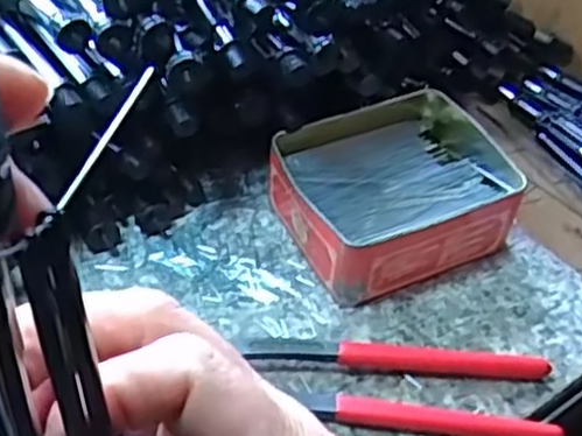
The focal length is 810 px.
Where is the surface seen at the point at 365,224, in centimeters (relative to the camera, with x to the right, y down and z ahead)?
(4.1, 0.4, 44.9)

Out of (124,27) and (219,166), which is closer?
(124,27)

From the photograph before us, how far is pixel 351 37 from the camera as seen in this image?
447 mm

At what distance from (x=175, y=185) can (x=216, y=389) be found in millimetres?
322

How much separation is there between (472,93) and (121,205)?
11.57 inches

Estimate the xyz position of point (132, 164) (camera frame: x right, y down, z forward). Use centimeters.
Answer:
(-8.5, -2.8, 43.6)

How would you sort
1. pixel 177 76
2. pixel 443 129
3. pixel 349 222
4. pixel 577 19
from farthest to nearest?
pixel 577 19
pixel 443 129
pixel 349 222
pixel 177 76

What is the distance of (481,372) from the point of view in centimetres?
41.1

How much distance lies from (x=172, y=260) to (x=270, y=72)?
11.8 cm

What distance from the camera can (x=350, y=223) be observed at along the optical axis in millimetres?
446

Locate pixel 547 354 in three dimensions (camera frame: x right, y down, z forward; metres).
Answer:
(0.134, 0.072, 0.427)

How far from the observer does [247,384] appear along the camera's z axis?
0.17 metres

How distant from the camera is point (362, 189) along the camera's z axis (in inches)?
18.38

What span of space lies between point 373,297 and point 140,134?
0.512 ft

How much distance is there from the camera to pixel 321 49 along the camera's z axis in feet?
1.40

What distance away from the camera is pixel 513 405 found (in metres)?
0.40

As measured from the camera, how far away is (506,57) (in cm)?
64.4

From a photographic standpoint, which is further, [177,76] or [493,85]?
[493,85]

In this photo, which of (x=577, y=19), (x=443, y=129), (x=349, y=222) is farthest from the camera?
(x=577, y=19)

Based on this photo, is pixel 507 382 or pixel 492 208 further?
pixel 492 208

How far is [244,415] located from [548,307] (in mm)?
319

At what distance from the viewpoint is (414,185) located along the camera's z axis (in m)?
0.47

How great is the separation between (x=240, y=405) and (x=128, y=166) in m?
0.29
